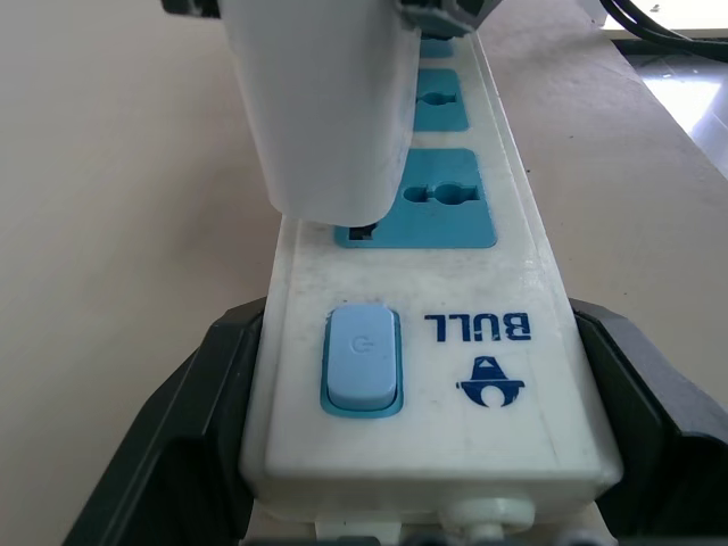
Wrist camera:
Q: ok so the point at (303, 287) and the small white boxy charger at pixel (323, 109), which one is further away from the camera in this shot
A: The point at (303, 287), I'd say.
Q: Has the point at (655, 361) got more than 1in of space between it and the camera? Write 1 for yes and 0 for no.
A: 1
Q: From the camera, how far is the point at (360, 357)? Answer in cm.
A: Roughly 7.2cm.
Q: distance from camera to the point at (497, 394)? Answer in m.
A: About 0.071m from the camera.
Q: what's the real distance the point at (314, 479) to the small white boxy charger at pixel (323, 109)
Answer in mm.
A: Around 53mm, point to point.
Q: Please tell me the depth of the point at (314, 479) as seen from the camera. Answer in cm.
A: 6.4cm.
